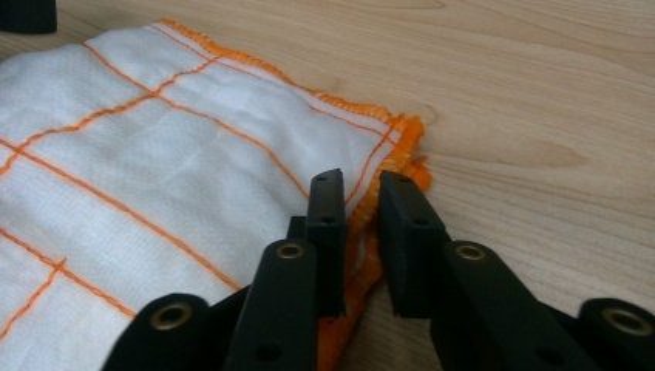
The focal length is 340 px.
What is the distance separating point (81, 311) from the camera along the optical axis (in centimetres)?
8.7

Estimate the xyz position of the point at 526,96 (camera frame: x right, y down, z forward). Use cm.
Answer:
(7.7, -3.4, 12.9)

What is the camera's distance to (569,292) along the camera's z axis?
0.321 ft

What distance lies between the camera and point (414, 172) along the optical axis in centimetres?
10.2

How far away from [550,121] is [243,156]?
0.111m

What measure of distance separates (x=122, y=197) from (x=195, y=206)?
0.022 metres

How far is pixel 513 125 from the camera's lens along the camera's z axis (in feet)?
0.407

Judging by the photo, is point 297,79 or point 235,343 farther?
point 297,79

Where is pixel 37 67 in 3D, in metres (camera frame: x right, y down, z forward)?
(-0.119, -0.048, 0.137)

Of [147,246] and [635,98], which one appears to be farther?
[635,98]

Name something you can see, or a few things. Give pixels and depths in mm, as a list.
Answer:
- orange hem (362, 255): 90 mm

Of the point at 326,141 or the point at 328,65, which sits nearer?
the point at 326,141

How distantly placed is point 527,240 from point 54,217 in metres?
0.143

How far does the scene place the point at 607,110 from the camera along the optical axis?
123 mm

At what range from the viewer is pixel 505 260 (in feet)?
0.340

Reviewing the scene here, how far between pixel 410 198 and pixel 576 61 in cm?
11.0

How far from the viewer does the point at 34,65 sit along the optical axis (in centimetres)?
13.8

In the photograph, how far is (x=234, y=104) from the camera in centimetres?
12.5
